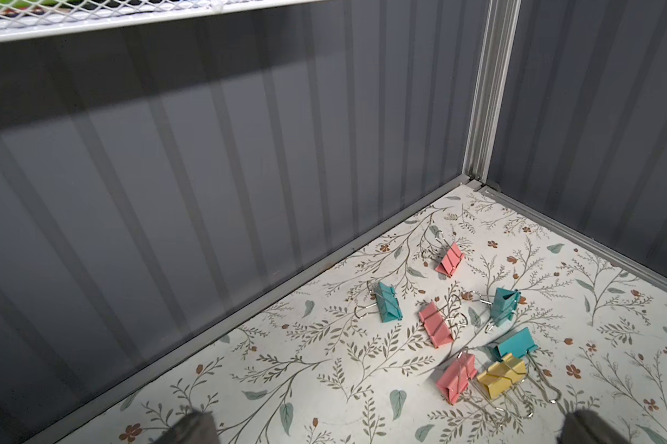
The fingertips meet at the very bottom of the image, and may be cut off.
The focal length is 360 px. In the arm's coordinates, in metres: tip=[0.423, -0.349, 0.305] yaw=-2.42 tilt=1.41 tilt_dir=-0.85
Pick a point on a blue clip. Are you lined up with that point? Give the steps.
Blue clip: at (389, 309)
Spot straight below the gripper: below the picture
Gap right in the picture ≈ 0.000 m
Gap up in the picture ≈ 0.270 m
Picture right, in the arm's axes = (cos(yaw), sin(yaw)) = (cos(-2.42), sin(-2.42)) = (-0.751, -0.661)
Picture up, in the arm's axes = (-sin(yaw), cos(yaw)) = (0.661, -0.751)
Move = gap right * picture right + gap up * picture up = 0.000 * (-0.751, -0.661) + 0.270 * (0.661, -0.751) = (0.178, -0.203) m
Goal = tip + move = (0.423, -0.349) + (0.178, -0.203) = (0.601, -0.552) m
Length of the move = sqrt(0.178^2 + (-0.203)^2) = 0.270 m
Lined up (within 0.02 m)? 0.270 >= 0.02, so no
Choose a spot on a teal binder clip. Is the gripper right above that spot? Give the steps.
Teal binder clip: at (516, 343)
Spot straight below the gripper: below the picture
Gap right in the picture ≈ 0.149 m
Gap up in the picture ≈ 0.221 m
Picture right, in the arm's axes = (cos(yaw), sin(yaw)) = (cos(-2.42), sin(-2.42)) = (-0.751, -0.661)
Picture up, in the arm's axes = (-sin(yaw), cos(yaw)) = (0.661, -0.751)
Move = gap right * picture right + gap up * picture up = 0.149 * (-0.751, -0.661) + 0.221 * (0.661, -0.751) = (0.034, -0.264) m
Goal = tip + move = (0.423, -0.349) + (0.034, -0.264) = (0.457, -0.613) m
Length of the move = sqrt(0.034^2 + (-0.264)^2) = 0.266 m
Lined up (within 0.02 m)? 0.266 >= 0.02, so no
